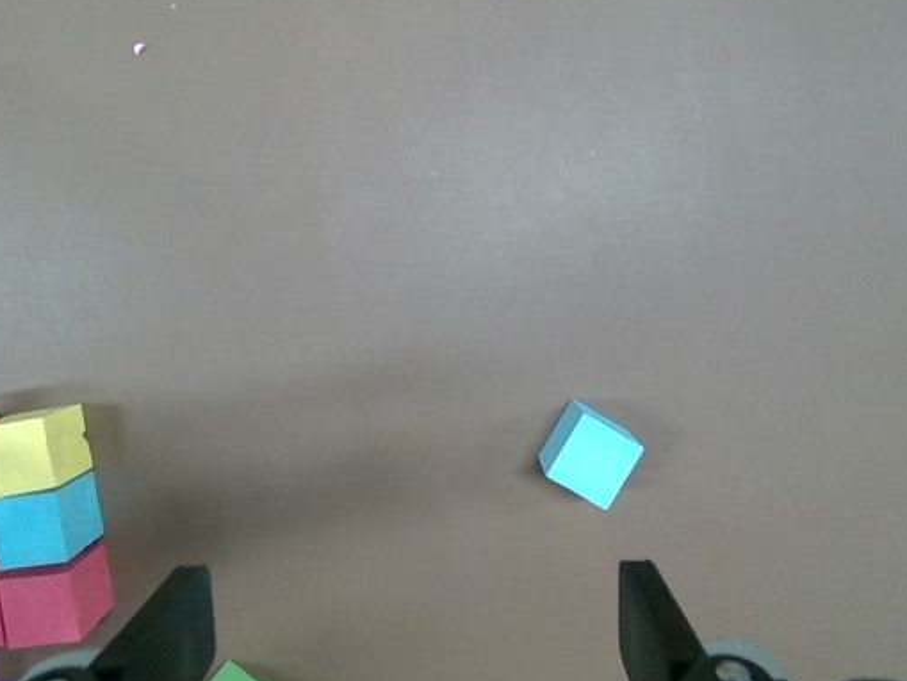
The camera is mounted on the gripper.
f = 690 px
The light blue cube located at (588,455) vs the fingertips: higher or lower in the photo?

higher

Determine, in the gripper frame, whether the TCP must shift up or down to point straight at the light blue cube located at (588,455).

down

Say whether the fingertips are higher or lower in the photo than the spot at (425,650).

higher

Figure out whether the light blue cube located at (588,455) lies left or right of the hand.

right

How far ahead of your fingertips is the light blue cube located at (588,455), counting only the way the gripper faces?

38.2 cm

